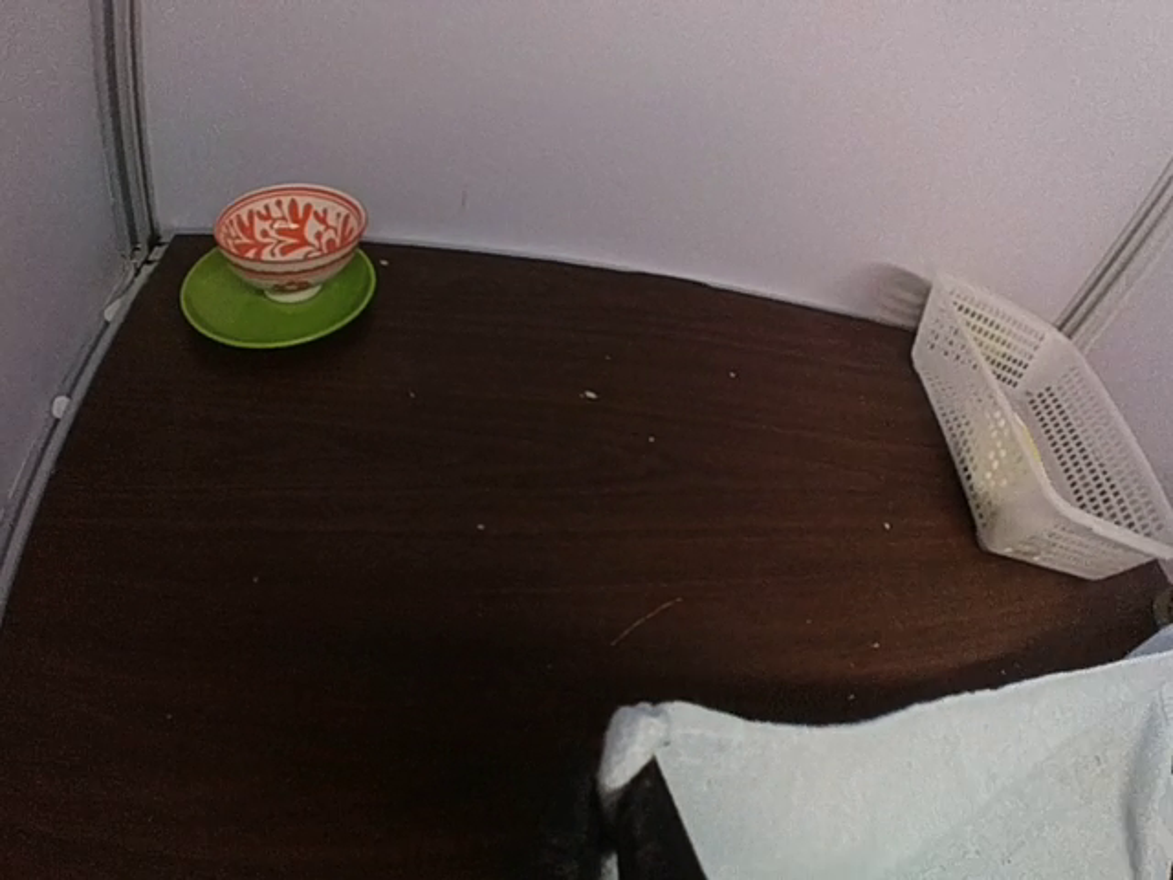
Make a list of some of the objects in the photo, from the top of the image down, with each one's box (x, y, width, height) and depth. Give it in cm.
- red patterned bowl: [214, 183, 153, 119], 42.6 cm
- green plate: [180, 249, 196, 99], 38.0 cm
- white plastic basket: [913, 277, 260, 302], 58.0 cm

